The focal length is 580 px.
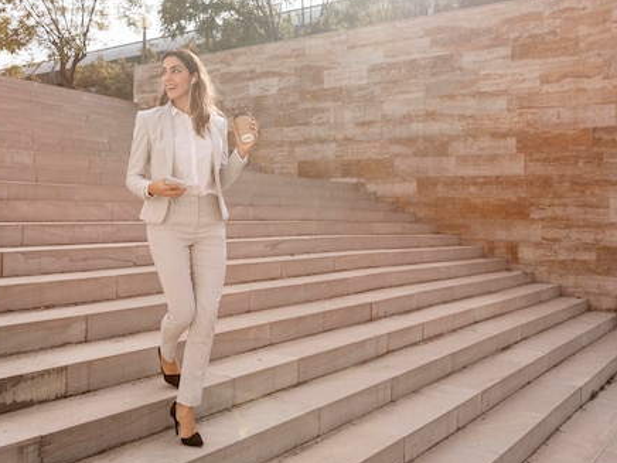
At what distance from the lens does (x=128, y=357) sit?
3.52 meters

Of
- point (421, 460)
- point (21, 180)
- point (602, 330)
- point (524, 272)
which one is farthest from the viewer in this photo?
point (524, 272)

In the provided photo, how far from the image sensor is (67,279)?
4053 mm

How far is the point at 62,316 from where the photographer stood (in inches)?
144

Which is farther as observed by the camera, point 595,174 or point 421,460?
point 595,174

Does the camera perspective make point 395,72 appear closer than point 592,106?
No

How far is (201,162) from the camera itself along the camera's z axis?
10.00ft

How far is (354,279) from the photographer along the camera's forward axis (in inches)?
244

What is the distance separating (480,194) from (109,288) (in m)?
6.77

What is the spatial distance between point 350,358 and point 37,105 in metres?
8.76

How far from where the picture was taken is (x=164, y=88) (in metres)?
3.06

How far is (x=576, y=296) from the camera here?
28.2 feet

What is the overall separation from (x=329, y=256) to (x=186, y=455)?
3.81m

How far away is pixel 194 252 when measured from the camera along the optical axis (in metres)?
2.97

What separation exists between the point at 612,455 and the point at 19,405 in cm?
409

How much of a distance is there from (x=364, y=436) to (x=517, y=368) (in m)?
2.18

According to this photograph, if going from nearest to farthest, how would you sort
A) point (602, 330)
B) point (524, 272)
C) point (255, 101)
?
point (602, 330)
point (524, 272)
point (255, 101)

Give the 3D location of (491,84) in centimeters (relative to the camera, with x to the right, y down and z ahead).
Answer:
(301, -242, 941)

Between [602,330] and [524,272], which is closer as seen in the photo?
[602,330]

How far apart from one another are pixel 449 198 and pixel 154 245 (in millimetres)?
7555

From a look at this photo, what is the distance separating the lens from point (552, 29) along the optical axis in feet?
29.3

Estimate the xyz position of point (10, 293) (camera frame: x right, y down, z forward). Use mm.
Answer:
(-1868, 391, 3757)

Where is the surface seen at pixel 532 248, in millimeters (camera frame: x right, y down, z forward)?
(3529, 267, 8994)
